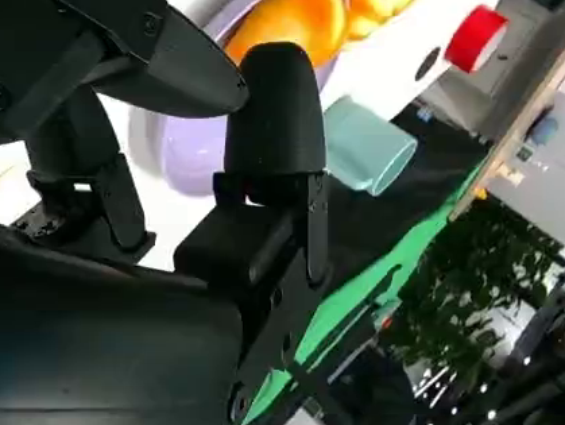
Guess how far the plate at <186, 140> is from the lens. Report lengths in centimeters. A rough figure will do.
37 centimeters.
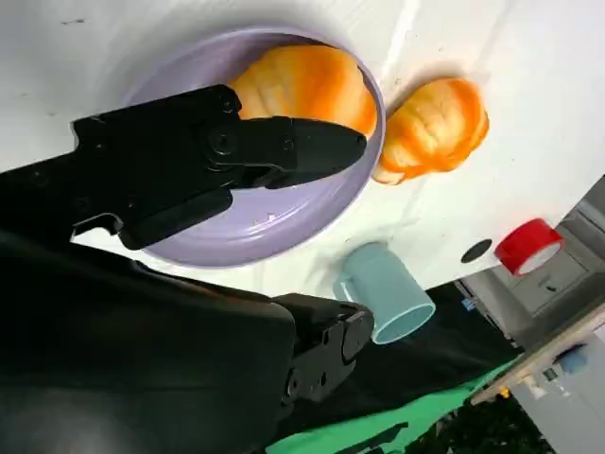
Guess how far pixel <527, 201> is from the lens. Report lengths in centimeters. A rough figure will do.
52 centimeters.
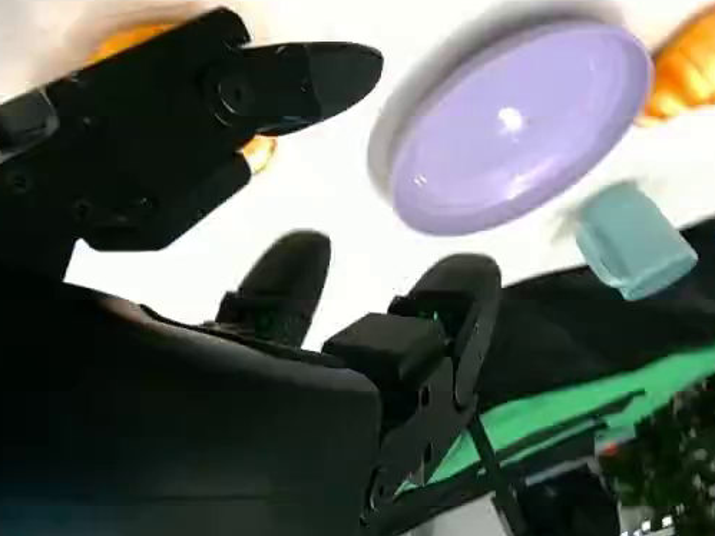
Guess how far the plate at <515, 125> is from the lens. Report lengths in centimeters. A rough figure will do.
38 centimeters.
